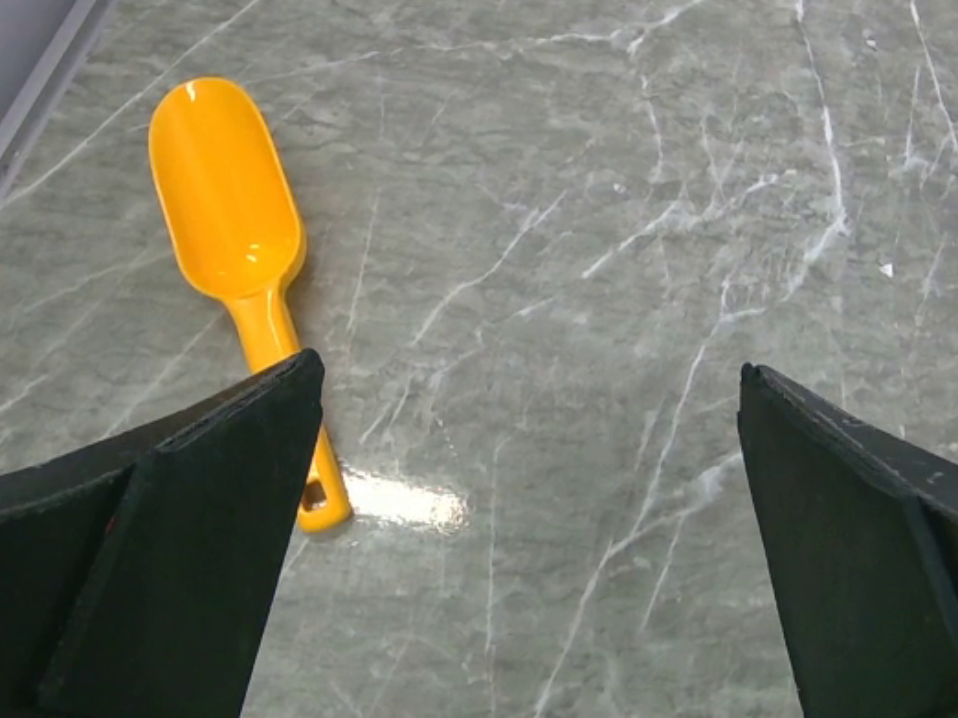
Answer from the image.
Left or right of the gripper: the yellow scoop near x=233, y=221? Left, I think.
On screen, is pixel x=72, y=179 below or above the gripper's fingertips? Pixel x=72, y=179 appears above the gripper's fingertips in the image.
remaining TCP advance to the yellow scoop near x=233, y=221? Around 16.1 centimetres to go.
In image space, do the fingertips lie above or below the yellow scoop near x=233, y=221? The fingertips appear below the yellow scoop near x=233, y=221 in the image.
